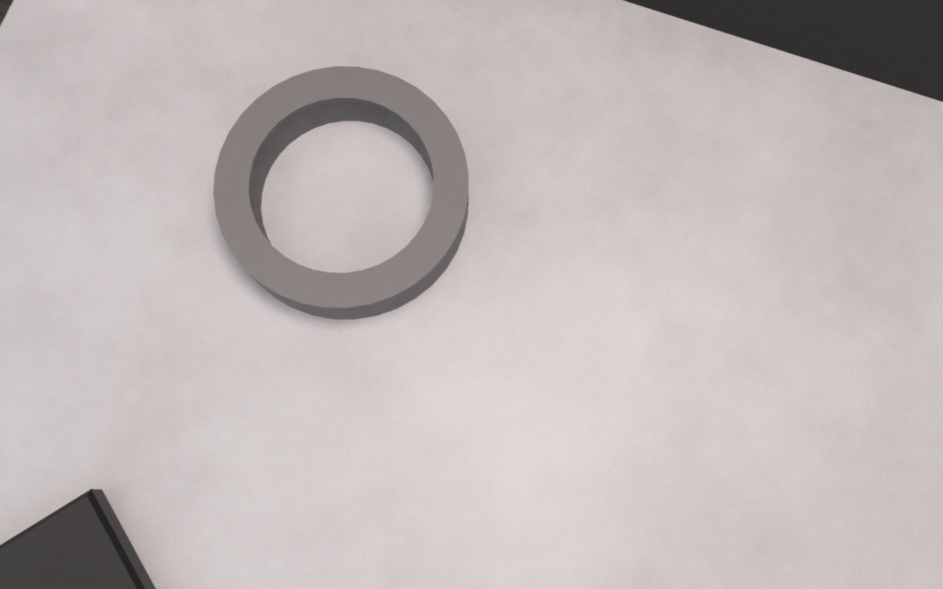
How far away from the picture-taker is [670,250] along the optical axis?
39.7cm

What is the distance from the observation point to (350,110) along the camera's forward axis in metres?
0.40

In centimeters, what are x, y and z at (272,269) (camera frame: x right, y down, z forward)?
(-8.0, -1.0, 36.8)

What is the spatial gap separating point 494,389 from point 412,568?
3.11 inches

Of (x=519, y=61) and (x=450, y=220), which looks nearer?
(x=450, y=220)

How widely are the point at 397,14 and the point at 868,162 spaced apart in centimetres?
22.1

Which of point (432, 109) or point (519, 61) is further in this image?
point (519, 61)

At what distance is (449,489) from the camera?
1.225 ft

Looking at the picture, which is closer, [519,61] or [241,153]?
[241,153]

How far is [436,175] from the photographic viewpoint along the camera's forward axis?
14.88 inches

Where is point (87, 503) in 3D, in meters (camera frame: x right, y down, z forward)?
(-0.149, 0.081, 0.356)

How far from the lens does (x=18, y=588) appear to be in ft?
1.14

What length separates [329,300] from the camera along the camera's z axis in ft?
1.20

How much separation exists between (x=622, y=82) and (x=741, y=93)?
0.05m

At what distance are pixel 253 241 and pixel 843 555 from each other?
0.884ft

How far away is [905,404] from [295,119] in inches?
11.14

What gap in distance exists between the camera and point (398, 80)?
38.7 centimetres

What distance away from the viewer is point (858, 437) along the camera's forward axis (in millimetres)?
379

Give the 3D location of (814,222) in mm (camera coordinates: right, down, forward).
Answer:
(149, -31, 400)

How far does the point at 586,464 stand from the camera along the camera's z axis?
0.38m

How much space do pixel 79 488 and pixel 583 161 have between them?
0.826ft
